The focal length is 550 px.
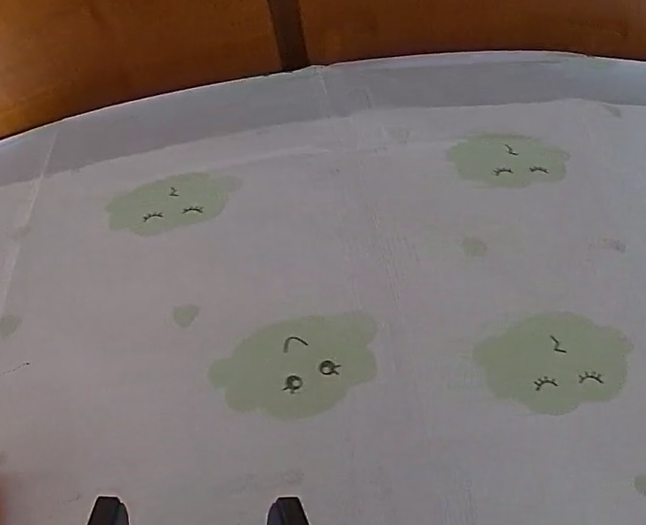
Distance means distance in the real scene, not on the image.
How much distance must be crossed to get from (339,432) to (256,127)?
19.1 cm

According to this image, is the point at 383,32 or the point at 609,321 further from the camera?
the point at 383,32

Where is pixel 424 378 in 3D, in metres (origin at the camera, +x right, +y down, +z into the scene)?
(0.040, 0.043, 0.205)

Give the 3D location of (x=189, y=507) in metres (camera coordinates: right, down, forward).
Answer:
(-0.045, 0.087, 0.176)

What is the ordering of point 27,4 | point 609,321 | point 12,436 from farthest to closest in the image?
point 27,4 → point 609,321 → point 12,436

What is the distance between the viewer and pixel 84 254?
0.854ft

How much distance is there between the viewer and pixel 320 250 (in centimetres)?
25.0

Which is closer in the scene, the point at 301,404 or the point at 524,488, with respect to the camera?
the point at 524,488

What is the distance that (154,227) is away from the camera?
10.56 inches

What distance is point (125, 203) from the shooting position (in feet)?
0.93

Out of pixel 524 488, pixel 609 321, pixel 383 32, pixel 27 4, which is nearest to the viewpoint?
pixel 524 488

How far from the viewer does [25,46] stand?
1.056 ft

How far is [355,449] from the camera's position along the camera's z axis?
188 millimetres

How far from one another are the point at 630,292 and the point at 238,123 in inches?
9.10

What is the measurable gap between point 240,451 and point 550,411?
12.0cm

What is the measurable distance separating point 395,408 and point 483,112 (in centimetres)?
19.7

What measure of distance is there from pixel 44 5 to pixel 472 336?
324 mm

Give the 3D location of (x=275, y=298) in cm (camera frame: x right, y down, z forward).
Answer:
(-2.0, 1.5, 23.4)

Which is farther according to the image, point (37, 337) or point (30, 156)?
point (30, 156)

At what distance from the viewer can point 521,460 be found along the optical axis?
7.17 inches

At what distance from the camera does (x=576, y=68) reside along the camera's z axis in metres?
0.34

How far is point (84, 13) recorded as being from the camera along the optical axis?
0.32 metres

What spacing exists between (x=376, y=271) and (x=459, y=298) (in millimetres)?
38
